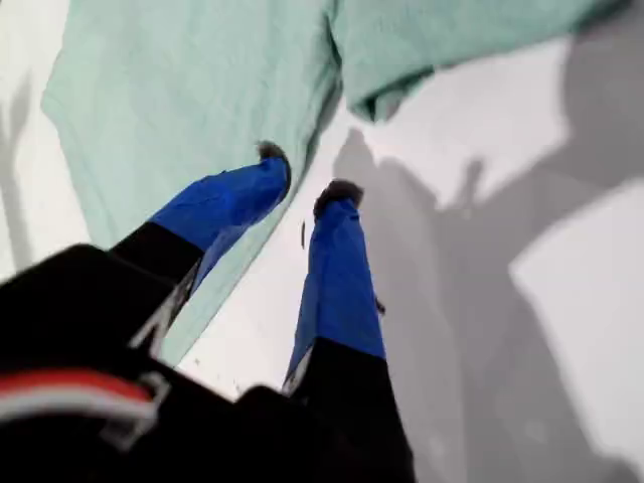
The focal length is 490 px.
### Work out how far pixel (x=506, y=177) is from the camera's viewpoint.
Close to 0.168 meters.

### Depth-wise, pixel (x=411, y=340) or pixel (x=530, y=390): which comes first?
Pixel (x=530, y=390), it seems.

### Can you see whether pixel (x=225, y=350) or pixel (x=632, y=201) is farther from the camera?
Pixel (x=225, y=350), it's more distant.

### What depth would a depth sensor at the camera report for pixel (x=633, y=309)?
That's 0.146 meters.

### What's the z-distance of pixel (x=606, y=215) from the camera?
Approximately 0.149 meters.

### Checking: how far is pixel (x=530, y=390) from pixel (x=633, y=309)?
Roughly 0.045 meters in a straight line.

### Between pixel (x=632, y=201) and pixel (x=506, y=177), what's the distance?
Straight line: 0.037 meters.

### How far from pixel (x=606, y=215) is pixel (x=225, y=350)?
roughly 0.206 meters

